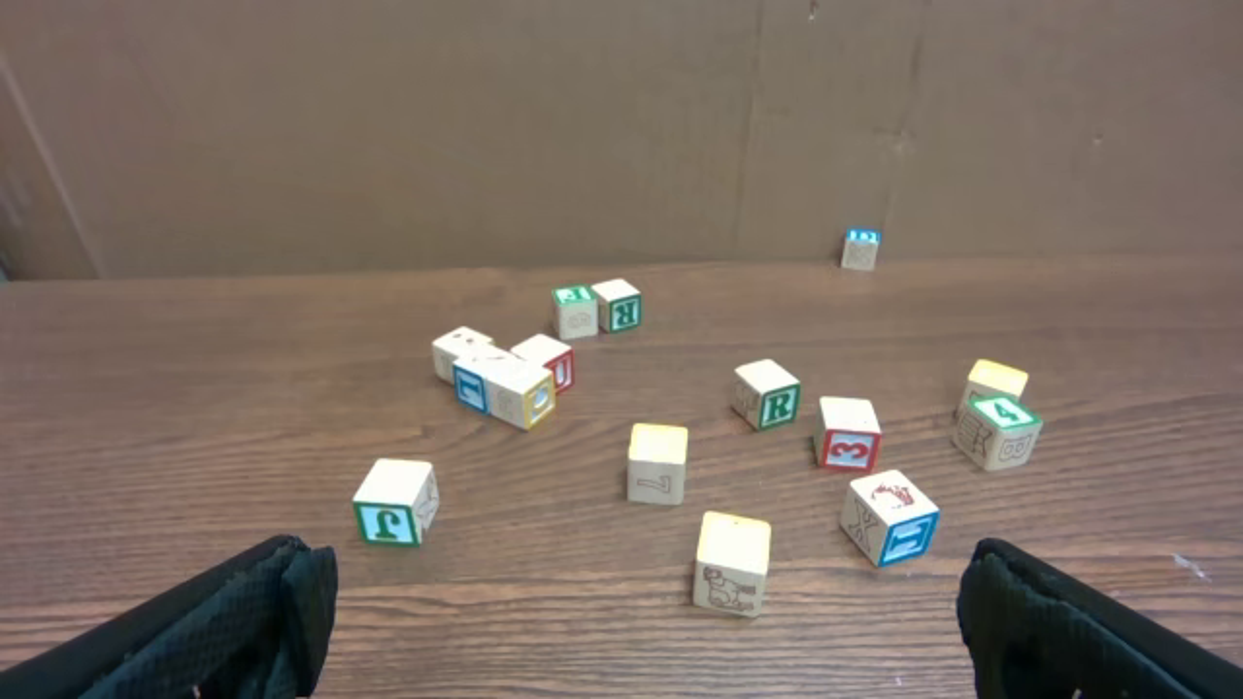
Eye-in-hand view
Tell me whether the red-lettered cube located at (540, 350) needs to go down or up in the image to reach the wooden cube located at (399, 494).
down
Is the wooden cube located at (399, 494) too wide to be grasped by fingers that can open only to 3 cm?
Yes
To place the wooden cube located at (399, 494) at the horizontal centre of the image, should we move it left or right?
right
